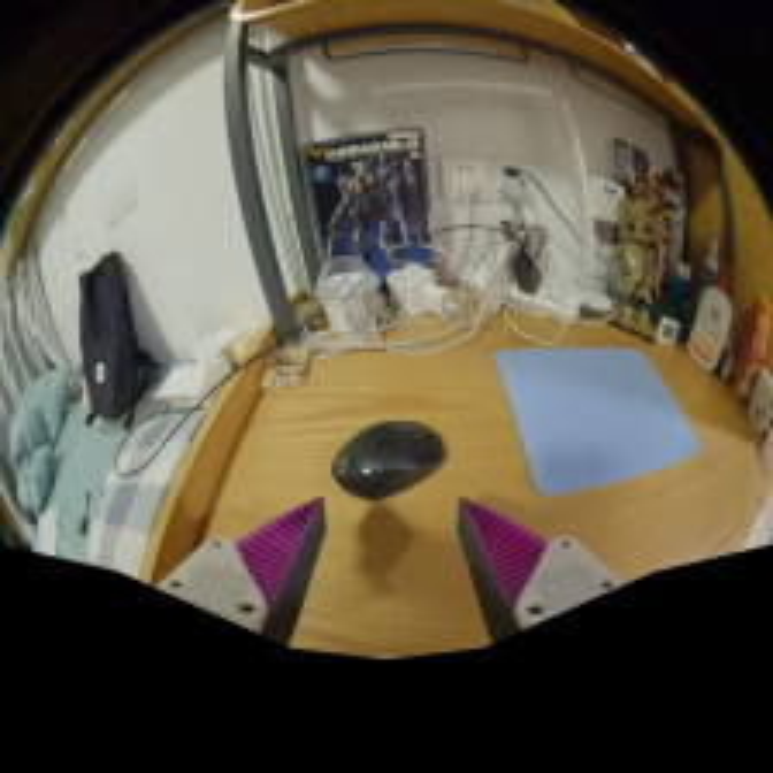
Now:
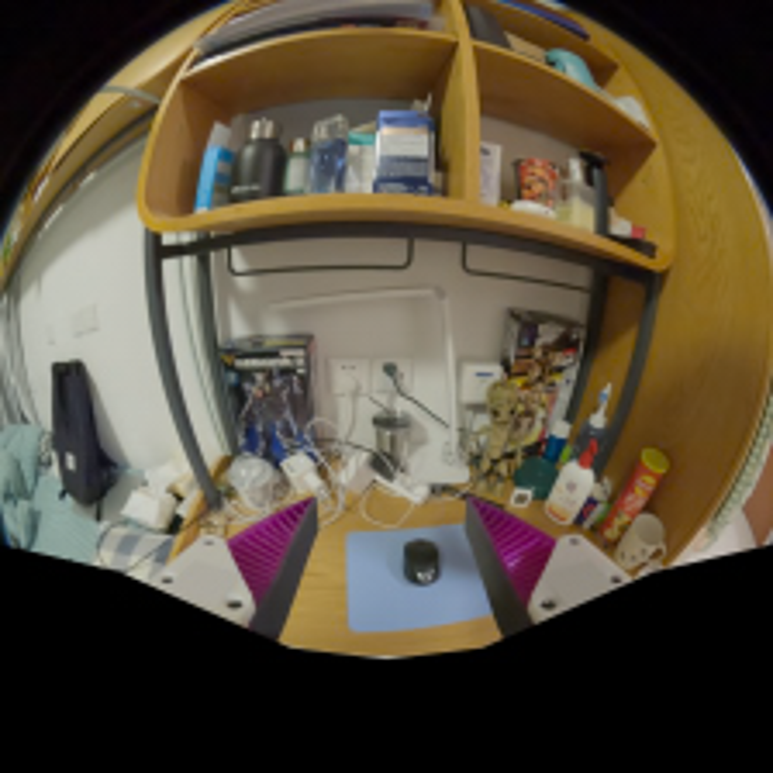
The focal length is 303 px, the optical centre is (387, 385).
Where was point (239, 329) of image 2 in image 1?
[325, 134]
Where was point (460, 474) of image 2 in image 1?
[601, 300]
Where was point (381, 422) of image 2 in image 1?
[513, 225]
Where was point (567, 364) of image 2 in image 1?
[676, 203]
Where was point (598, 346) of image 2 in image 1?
[693, 198]
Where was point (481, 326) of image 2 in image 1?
[595, 148]
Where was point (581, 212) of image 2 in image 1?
out of view
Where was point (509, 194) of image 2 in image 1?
out of view
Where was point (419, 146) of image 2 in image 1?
out of view
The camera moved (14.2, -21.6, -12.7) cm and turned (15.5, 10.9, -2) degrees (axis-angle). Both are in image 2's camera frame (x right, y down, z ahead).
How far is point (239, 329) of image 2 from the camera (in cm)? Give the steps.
In image 1: (325, 134)
Lens distortion: too large to triangulate
Estimated depth ≈ 60.7 cm
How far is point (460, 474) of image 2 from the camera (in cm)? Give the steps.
In image 1: (601, 300)
Lens distortion: too large to triangulate
Estimated depth ≈ 66.0 cm
